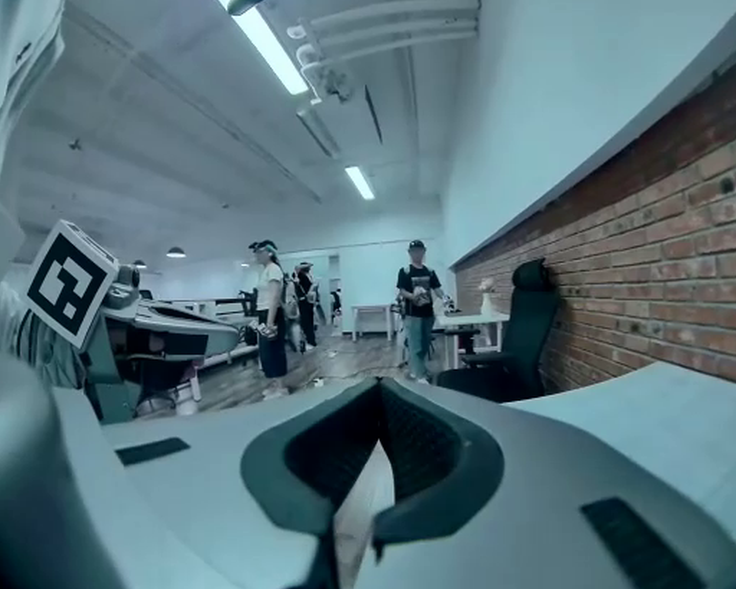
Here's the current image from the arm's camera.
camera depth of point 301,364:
2.99 m.
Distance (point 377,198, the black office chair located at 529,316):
4.24 m.
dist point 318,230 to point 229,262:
2.18 m.
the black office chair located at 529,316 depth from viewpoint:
0.99 m.
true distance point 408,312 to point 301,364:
1.79 m.
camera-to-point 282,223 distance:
4.67 m.
